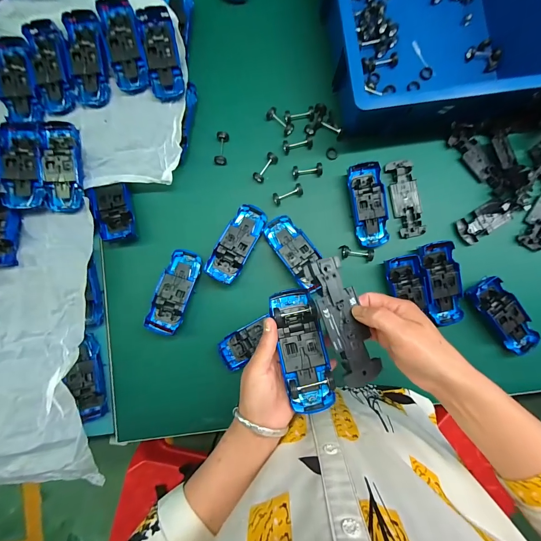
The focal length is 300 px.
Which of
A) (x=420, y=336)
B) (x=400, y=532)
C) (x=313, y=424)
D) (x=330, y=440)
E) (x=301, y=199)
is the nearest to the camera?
(x=400, y=532)

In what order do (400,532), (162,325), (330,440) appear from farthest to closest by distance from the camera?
(162,325)
(330,440)
(400,532)

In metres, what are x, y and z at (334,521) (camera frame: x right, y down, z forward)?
(0.046, 0.181, 0.213)

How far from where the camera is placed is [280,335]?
33.1 cm

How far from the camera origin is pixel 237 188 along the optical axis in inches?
19.98

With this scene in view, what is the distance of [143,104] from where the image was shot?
0.483m

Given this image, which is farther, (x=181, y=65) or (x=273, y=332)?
(x=181, y=65)

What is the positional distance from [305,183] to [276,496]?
0.429 meters

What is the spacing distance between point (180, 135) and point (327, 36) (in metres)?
0.329

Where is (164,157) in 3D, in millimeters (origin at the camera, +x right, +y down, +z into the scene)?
(-166, -178, 469)

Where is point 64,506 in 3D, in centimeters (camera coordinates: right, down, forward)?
(-87.3, 100.2, 126.2)

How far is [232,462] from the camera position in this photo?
0.284m

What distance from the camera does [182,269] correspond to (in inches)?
18.63

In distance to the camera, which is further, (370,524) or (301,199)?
(301,199)

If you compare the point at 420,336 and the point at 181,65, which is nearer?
the point at 420,336

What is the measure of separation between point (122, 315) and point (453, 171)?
61.5 cm

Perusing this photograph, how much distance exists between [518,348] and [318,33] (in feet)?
2.103

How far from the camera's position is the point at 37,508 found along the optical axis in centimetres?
121.8

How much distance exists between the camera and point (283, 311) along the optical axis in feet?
1.143

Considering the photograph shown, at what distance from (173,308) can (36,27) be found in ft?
1.667

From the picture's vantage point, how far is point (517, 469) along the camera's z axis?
0.848 ft

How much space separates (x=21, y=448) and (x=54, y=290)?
0.751 feet

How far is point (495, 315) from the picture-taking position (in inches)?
18.29
